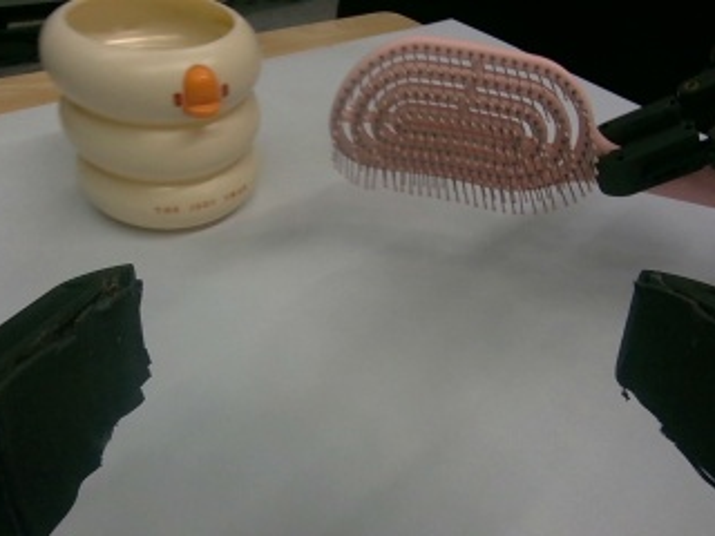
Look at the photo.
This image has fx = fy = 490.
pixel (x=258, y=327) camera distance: 23.3 cm
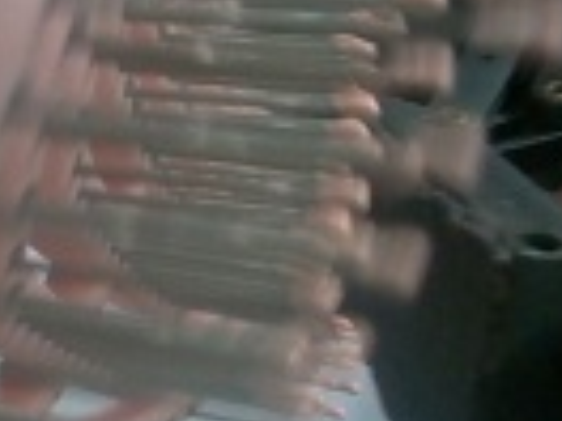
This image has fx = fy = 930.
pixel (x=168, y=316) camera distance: 7.7 cm
